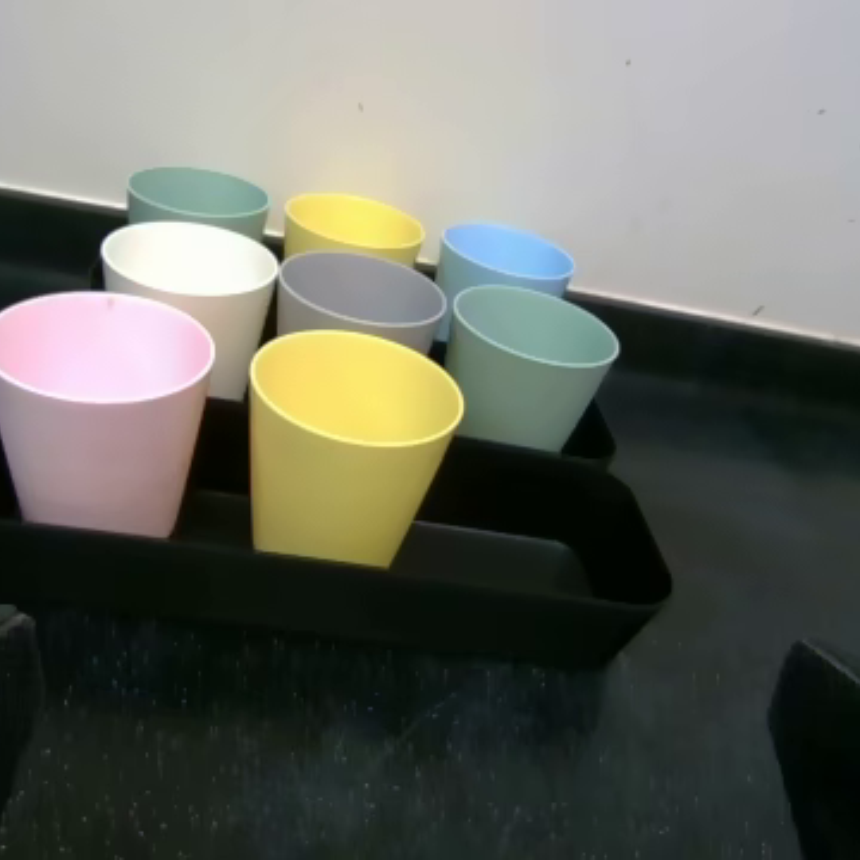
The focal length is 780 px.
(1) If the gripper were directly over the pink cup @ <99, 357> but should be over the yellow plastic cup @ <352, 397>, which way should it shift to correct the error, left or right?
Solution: Right
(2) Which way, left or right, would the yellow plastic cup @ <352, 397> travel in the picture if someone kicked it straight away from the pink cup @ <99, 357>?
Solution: Right
